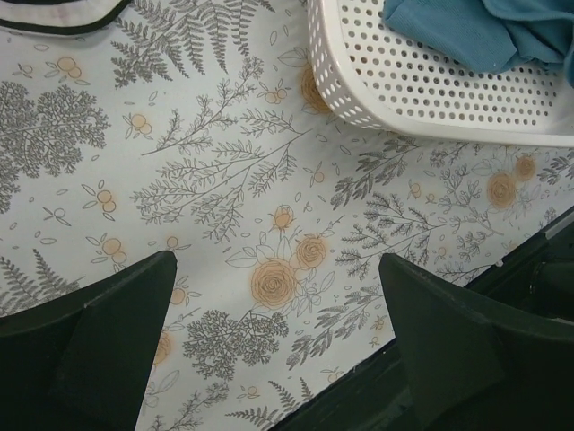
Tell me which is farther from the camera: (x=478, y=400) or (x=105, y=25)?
(x=105, y=25)

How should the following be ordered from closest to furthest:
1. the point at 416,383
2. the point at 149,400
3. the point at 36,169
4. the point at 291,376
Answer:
the point at 416,383 < the point at 36,169 < the point at 149,400 < the point at 291,376

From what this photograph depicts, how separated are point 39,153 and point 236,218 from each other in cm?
14.6

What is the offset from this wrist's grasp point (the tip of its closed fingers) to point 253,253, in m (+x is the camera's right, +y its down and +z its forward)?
(-0.020, 0.011, 0.139)

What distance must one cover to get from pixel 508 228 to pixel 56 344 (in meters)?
0.413

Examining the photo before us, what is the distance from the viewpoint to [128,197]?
25.9cm

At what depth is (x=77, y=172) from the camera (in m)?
0.249

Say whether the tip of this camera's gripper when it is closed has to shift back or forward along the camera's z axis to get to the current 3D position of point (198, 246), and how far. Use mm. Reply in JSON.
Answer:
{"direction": "forward", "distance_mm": 126}

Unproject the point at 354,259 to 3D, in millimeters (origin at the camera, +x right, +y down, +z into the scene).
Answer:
(67, 37, 316)

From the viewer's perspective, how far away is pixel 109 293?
96mm

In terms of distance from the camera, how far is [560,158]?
388 millimetres

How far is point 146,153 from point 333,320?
207 mm

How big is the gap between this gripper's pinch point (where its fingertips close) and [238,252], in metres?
0.139

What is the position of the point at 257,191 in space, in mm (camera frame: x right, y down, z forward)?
(-18, -22, 288)

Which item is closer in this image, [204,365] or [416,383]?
[416,383]

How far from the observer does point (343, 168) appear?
12.21 inches

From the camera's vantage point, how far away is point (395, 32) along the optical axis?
0.317 meters

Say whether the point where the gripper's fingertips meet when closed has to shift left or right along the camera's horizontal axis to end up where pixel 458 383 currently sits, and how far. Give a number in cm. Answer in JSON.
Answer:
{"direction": "right", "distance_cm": 4.5}

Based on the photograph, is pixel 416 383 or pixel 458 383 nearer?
pixel 458 383

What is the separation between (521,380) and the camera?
0.206 feet

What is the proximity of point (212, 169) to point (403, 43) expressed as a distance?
0.688 feet

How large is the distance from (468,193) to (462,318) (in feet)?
1.016

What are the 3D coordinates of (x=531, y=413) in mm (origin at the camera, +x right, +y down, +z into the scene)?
(46, 36, 64)

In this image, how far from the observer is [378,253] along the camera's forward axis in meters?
0.323

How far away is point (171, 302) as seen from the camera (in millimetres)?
270

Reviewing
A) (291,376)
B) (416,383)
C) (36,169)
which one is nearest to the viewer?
(416,383)

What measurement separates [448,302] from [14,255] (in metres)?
0.271
